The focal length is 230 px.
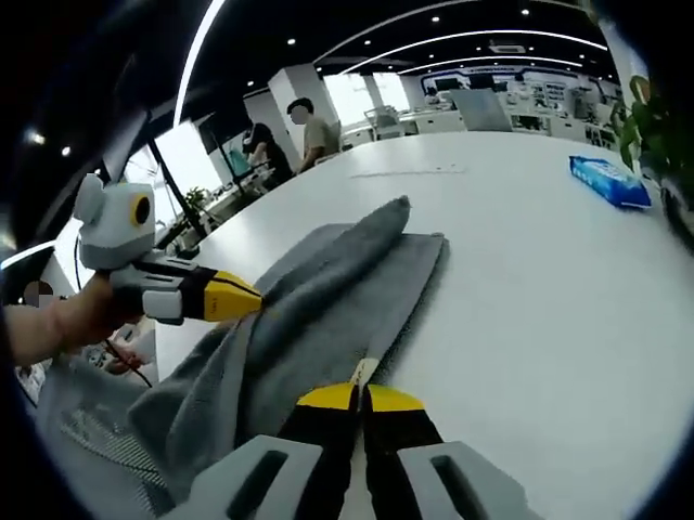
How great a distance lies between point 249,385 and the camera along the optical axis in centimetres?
12.3

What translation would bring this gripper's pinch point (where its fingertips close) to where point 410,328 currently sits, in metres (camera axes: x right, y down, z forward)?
(0.027, -0.019, 0.025)

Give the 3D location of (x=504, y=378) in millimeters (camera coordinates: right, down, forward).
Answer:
(85, 58, 101)

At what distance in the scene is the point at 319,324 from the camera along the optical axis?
0.500 feet

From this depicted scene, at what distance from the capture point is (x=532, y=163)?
0.32 meters

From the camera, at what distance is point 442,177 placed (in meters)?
0.36

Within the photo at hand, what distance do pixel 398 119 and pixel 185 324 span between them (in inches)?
118.95

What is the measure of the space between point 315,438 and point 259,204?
2.642 ft

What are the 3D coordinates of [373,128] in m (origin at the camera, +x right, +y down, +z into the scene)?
(0.250, -2.013, 2.632)

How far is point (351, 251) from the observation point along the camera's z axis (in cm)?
19.4

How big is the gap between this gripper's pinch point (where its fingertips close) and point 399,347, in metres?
0.03

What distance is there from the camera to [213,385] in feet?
0.38

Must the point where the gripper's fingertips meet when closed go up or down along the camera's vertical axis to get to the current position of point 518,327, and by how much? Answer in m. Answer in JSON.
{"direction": "up", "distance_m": 0.022}

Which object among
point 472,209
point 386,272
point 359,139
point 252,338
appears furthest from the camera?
point 359,139

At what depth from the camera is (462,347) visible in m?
0.13

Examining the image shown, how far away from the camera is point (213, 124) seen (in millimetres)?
1395

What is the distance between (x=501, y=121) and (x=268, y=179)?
226.4 centimetres

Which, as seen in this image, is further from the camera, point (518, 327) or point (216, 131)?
point (216, 131)

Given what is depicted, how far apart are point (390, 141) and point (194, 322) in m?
1.03

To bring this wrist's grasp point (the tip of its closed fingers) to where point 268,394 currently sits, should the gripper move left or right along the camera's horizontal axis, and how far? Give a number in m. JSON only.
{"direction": "left", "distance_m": 0.062}

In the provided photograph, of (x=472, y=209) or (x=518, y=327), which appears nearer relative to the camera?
(x=518, y=327)

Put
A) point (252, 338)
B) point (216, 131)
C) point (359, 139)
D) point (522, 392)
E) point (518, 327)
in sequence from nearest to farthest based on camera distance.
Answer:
point (522, 392) < point (518, 327) < point (252, 338) < point (216, 131) < point (359, 139)

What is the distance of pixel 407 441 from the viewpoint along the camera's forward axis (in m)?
0.06

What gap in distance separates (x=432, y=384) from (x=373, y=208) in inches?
10.95

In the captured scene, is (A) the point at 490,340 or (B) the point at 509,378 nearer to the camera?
(B) the point at 509,378

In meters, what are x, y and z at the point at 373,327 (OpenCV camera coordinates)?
(0.012, 0.033, 0.143)

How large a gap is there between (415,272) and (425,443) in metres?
0.13
